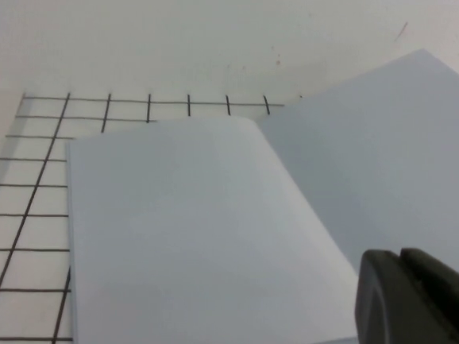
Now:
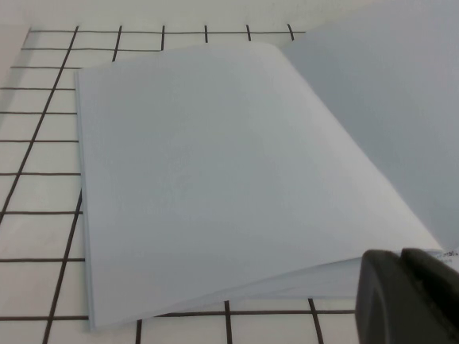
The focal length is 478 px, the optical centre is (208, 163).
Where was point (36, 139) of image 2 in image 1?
[29, 213]
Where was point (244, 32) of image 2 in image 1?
[224, 103]
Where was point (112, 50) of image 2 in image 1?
[101, 119]
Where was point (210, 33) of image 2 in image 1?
[192, 104]
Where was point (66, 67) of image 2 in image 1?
[58, 136]
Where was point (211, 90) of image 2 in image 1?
[192, 164]
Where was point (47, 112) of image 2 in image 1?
[39, 185]
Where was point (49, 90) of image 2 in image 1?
[42, 161]
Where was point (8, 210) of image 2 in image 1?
[2, 287]
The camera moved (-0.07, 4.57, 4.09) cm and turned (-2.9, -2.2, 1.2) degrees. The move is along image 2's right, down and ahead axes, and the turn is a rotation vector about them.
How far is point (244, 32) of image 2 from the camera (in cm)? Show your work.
In image 1: (224, 103)
Lens distortion: small
Corrected for the turn = (224, 103) rotated by (2.9, 2.2, -1.2) degrees = (241, 78)
Disparity in y = 78 - 32 = 46 px
Pixels from centre = 78 - 163 = -85 px
Depth = (focal length * move down - pixels from centre * move ahead) / disparity = (478 * 4.57 - (-85) * 4.09) / 46 = (2184.46 - (-347.65)) / 46 = 2532.11 / 46 = 55.0 cm
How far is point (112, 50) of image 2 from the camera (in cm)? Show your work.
In image 1: (101, 119)
Lens distortion: small
Corrected for the turn = (101, 119) rotated by (2.9, 2.2, -1.2) degrees = (118, 97)
Disparity in y = 97 - 50 = 47 px
Pixels from centre = 97 - 163 = -66 px
Depth = (focal length * move down - pixels from centre * move ahead) / disparity = (478 * 4.57 - (-66) * 4.09) / 47 = (2184.46 - (-269.94)) / 47 = 2454.4 / 47 = 52.2 cm
